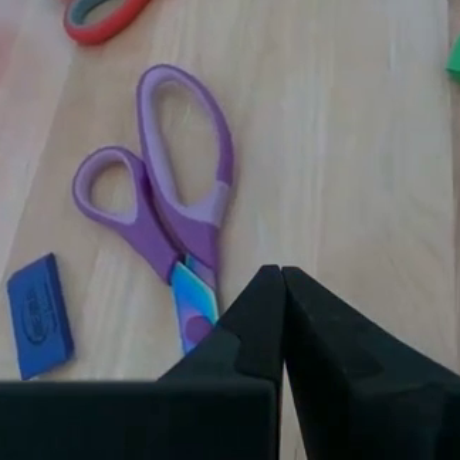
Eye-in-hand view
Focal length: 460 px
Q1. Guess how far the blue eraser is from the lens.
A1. ~18.1 cm

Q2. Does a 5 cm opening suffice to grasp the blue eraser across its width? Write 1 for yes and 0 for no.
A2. 1

